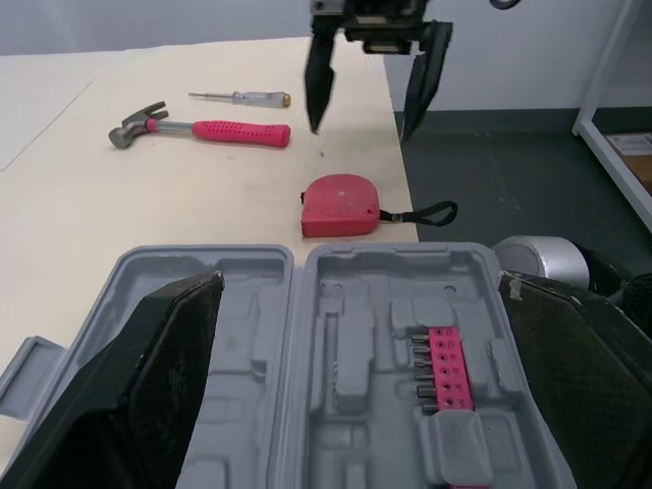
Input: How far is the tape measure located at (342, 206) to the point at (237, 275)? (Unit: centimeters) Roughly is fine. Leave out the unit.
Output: 9
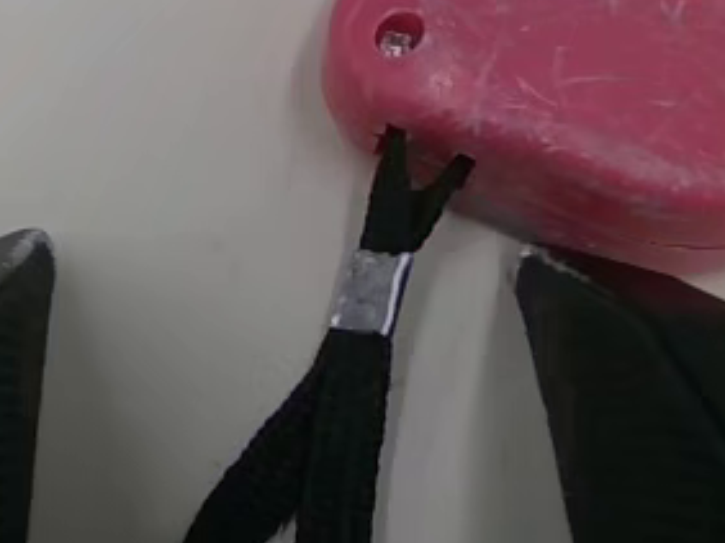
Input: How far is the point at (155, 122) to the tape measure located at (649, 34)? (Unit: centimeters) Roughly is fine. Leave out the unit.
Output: 5
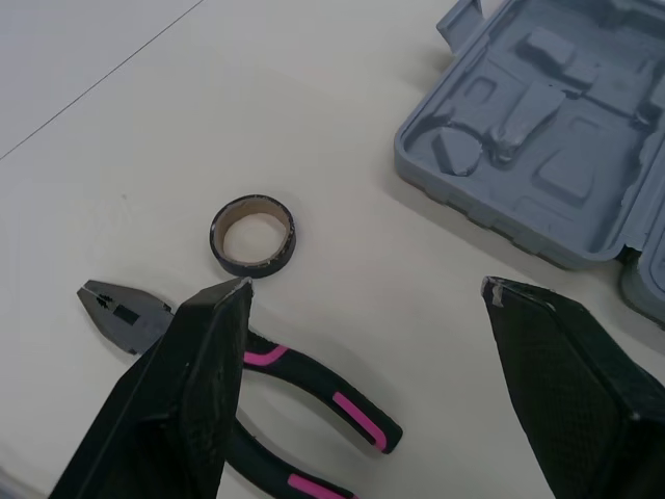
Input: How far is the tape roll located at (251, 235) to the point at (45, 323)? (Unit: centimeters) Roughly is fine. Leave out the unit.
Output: 11
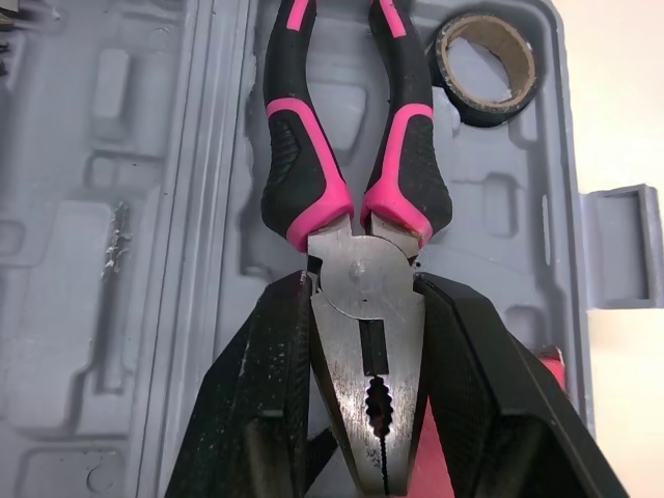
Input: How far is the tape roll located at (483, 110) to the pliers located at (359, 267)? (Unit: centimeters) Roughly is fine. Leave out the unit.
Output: 9
